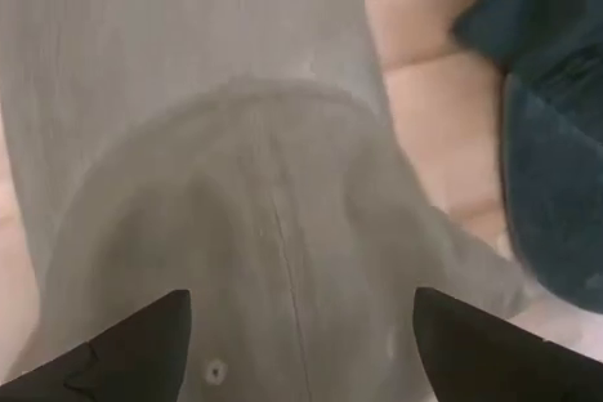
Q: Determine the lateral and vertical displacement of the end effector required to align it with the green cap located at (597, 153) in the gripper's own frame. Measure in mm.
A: 137 mm right, 25 mm up
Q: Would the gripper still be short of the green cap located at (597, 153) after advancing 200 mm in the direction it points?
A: no
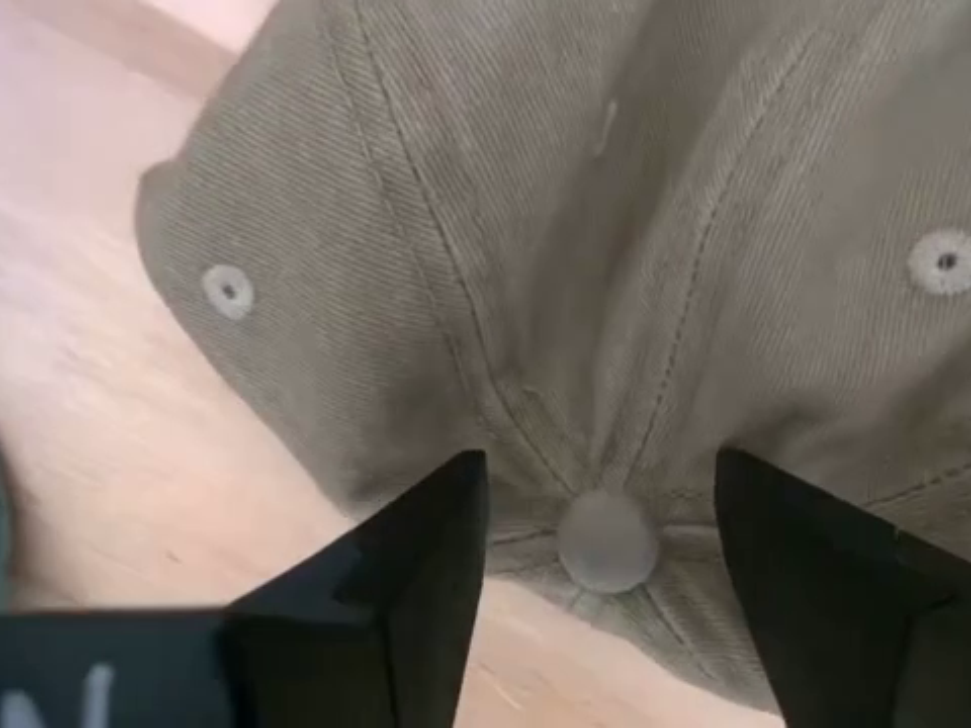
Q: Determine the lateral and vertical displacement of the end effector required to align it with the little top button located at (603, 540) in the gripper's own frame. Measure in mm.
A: 0 mm left, 11 mm down
